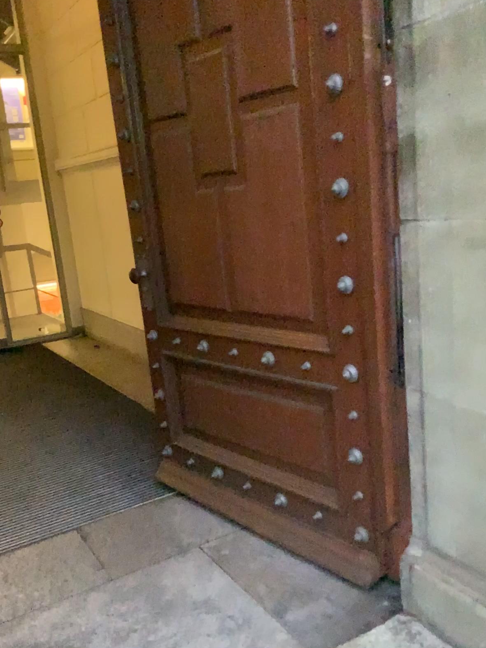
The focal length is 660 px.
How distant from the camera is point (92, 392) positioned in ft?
15.5

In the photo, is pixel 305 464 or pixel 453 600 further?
pixel 305 464

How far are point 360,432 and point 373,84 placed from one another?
3.61ft

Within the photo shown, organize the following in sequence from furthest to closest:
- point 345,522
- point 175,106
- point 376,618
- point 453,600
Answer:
point 175,106 > point 345,522 > point 376,618 > point 453,600

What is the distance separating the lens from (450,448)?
1893 millimetres

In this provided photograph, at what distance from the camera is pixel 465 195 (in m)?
1.67

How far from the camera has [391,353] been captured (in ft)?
6.65

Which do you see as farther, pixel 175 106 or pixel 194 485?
pixel 194 485

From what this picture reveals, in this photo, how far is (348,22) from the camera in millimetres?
1914

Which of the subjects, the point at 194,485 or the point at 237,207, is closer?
the point at 237,207

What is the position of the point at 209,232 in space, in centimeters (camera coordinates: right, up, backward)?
(-13, 37, -262)

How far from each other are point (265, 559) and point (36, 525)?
1.08 m

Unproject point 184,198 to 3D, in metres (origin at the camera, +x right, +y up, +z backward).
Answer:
(-0.24, 0.52, -2.71)

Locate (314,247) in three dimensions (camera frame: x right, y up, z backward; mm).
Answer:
(237, 253, -2185)

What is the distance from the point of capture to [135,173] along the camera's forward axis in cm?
295

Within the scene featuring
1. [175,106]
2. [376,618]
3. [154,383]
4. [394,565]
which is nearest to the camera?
[376,618]

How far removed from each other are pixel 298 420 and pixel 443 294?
855mm

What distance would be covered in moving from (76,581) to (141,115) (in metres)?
1.90

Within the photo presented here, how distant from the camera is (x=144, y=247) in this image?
3.03 metres

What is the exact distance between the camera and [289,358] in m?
2.42

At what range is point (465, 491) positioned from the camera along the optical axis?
1869 millimetres

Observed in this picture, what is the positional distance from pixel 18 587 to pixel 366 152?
199cm

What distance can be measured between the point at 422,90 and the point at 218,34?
905 mm
